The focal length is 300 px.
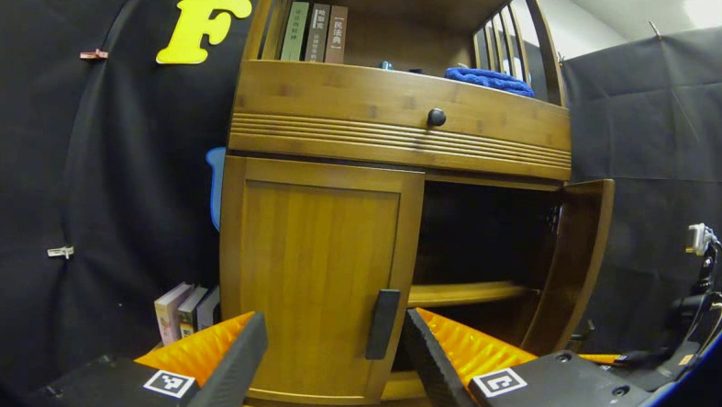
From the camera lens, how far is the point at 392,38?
2.520ft

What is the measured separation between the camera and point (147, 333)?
756mm

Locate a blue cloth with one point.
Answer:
(489, 82)

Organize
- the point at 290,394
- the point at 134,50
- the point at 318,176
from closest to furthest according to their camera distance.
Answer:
the point at 318,176
the point at 290,394
the point at 134,50

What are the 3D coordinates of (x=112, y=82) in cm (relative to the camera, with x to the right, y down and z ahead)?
(-80.1, -42.6, 61.4)

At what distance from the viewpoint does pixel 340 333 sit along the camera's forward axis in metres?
0.43

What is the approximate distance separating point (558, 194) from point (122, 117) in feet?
3.75

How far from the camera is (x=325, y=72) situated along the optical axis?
15.11 inches

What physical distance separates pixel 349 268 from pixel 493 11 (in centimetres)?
87.2

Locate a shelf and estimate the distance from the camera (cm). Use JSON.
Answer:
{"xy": [465, 292], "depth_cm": 46.7}

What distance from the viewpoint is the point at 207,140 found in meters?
0.76

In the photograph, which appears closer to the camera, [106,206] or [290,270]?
[290,270]

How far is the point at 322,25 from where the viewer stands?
58.7 centimetres

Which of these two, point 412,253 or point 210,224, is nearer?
point 412,253

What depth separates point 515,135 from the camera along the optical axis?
0.41 metres

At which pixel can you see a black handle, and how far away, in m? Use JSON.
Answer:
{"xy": [382, 323], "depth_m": 0.403}

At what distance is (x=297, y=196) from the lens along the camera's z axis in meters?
0.39

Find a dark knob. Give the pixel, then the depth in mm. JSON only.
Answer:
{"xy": [436, 116], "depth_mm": 383}

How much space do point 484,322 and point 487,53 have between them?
32.65 inches

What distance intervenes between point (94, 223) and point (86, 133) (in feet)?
1.08

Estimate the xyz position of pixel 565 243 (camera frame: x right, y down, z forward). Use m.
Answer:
(0.344, 0.085, 0.402)

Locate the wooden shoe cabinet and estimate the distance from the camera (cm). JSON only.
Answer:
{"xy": [392, 126], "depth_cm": 39.7}
